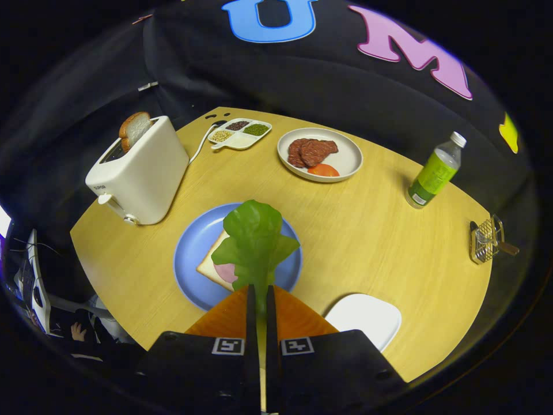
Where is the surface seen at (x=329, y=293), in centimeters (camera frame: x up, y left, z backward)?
(-15.1, -8.4, -25.7)

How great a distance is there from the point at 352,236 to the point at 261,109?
64.0cm

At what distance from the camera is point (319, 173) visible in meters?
0.395

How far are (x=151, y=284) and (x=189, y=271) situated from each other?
95 millimetres

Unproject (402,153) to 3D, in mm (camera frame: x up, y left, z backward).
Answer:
(211, -426, -509)

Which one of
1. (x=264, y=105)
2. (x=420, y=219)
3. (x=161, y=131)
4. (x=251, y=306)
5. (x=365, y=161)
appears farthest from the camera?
(x=264, y=105)

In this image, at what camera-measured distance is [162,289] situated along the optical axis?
0.835 feet

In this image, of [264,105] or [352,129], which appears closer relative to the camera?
[352,129]

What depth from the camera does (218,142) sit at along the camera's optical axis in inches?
18.62

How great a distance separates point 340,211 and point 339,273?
137mm

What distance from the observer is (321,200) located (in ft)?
1.204

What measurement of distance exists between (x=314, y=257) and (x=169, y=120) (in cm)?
43.2

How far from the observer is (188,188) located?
0.395m

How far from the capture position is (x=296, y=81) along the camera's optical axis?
48.7 cm

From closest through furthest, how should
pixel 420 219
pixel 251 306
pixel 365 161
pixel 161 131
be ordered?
pixel 251 306
pixel 161 131
pixel 420 219
pixel 365 161

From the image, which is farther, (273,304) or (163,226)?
(163,226)

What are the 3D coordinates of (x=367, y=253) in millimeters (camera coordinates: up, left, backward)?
(-91, -161, -295)

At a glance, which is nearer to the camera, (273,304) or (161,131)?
(273,304)

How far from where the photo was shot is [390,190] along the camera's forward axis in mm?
382

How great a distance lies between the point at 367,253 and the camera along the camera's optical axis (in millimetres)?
295

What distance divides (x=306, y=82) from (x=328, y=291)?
0.649 m

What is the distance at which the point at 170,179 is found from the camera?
0.352 meters

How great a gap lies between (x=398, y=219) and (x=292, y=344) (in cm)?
37.1
